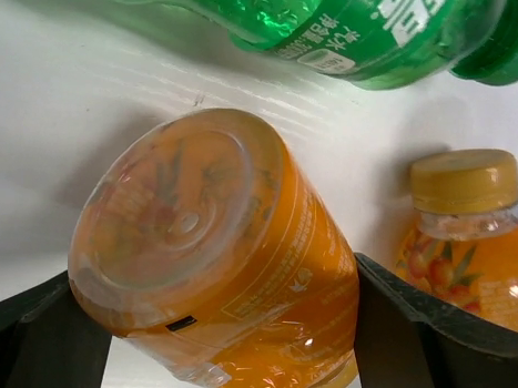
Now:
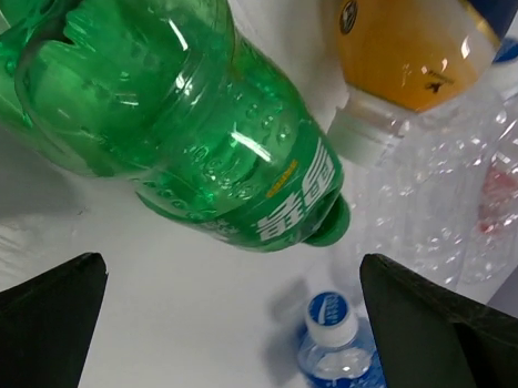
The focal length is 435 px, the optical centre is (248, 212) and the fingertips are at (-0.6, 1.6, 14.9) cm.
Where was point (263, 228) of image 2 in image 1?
[392, 20]
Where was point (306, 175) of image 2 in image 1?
out of view
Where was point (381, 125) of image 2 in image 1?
out of view
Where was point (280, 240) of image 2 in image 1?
[426, 40]
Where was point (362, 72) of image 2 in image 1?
out of view
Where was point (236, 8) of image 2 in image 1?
out of view
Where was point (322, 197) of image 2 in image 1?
out of view
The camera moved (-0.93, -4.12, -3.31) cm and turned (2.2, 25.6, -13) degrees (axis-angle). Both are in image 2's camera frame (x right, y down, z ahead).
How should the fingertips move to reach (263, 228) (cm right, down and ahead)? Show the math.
Same point in image 1: (392, 20)
Lens distortion: small
Without the rotation = (392, 20) rotated by (-2.2, -25.6, 13) degrees = (228, 64)
Shift in y = 64 − 228 = -164 px
Pixels from centre = 64 − 212 = -148 px
Depth = (focal length × move down − pixels from centre × move ahead) ÷ shift = (435 × (-4.12) − (-148) × (-3.31)) ÷ (-164) = (-1792.2 − 489.88) ÷ (-164) = -2282.08 ÷ (-164) = 13.9 cm
Right of the camera = (x − centre x) × depth ÷ focal length = (263 − 248) × 13.9 ÷ 435 = 0.5 cm
Down from the camera = (y − centre y) × depth ÷ focal length = (228 − 212) × 13.9 ÷ 435 = 0.5 cm
From the fingertips = (right, down, depth) − fingertips = (0.5, 0.5, 13.9) − (-0.6, 1.6, 14.9) = (1.1, -1.1, -1.0) cm
Between the fingers? maybe
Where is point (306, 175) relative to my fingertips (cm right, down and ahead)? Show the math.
Same point in image 1: out of view, so can't triangulate
Depth by eye ≈ 13.1 cm
Right of the camera = (x − centre x) × depth ÷ focal length = (306 − 248) × 13.1 ÷ 435 = 1.7 cm
Down from the camera = (y − centre y) × depth ÷ focal length = (175 − 212) × 13.1 ÷ 435 = -1.1 cm
From the fingertips = (right, down, depth) − fingertips = (1.7, -1.1, 13.1) − (-0.6, 1.6, 14.9) = (2.3, -2.7, -1.8) cm
Between the fingers? no
